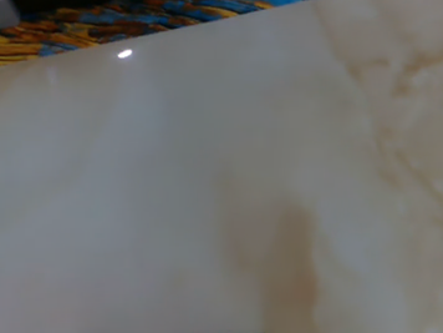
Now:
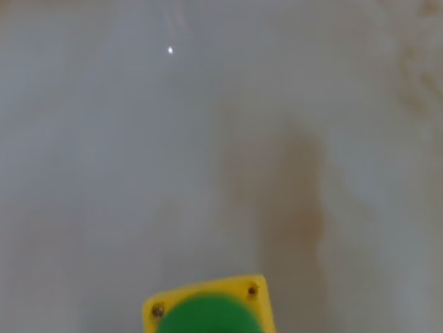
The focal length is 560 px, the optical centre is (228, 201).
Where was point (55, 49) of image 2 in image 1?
[60, 128]
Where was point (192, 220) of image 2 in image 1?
[198, 290]
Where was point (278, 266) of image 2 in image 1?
[277, 331]
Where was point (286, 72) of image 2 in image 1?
[277, 150]
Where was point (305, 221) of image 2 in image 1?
[299, 288]
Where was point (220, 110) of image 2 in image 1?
[219, 186]
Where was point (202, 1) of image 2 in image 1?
[197, 82]
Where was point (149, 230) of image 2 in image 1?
[159, 301]
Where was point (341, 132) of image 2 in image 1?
[328, 206]
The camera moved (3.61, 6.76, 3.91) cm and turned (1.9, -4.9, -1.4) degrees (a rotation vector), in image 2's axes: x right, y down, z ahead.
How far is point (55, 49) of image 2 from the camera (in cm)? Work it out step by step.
Match in image 1: (60, 128)
Lens distortion: small
Corrected for the turn = (60, 128) rotated by (-1.9, 4.9, 1.4) degrees = (113, 145)
Parallax in y = 145 - 49 = 96 px
Pixels from centre = 145 - 201 = -56 px
Depth = (focal length * move down - pixels from centre * move ahead) / parallax = (560 * 6.76 - (-56) * 3.91) / 96 = (3785.6 - (-218.96)) / 96 = 4004.56 / 96 = 41.7 cm
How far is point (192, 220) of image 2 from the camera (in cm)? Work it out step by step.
Match in image 1: (198, 290)
Lens distortion: small
Corrected for the turn = (198, 290) rotated by (-1.9, 4.9, 1.4) degrees = (243, 309)
Parallax in y = 309 - 220 = 89 px
Pixels from centre = 309 - 201 = 108 px
Depth = (focal length * move down - pixels from centre * move ahead) / parallax = (560 * 6.76 - 108 * 3.91) / 89 = (3785.6 - 422.28) / 89 = 3363.32 / 89 = 37.8 cm
